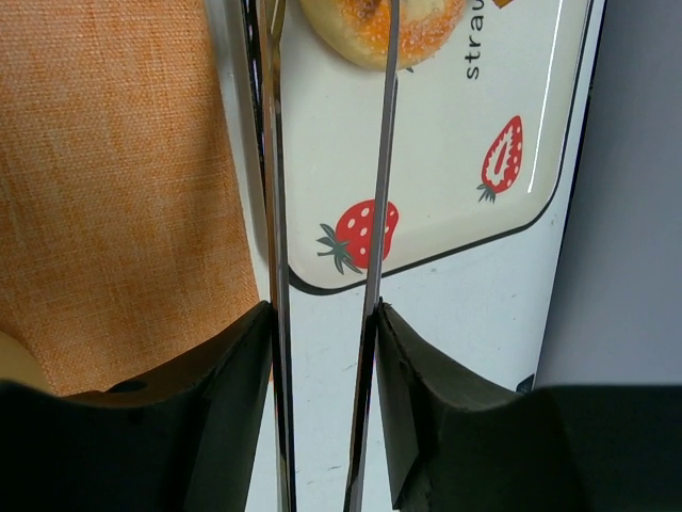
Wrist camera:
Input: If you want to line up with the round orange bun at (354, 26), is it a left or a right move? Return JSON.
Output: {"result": "right"}
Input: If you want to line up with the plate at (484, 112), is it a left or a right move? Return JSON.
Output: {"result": "right"}
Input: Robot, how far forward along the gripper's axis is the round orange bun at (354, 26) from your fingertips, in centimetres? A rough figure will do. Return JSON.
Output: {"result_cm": 13}
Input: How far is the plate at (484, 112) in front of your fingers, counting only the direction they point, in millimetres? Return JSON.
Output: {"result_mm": 194}
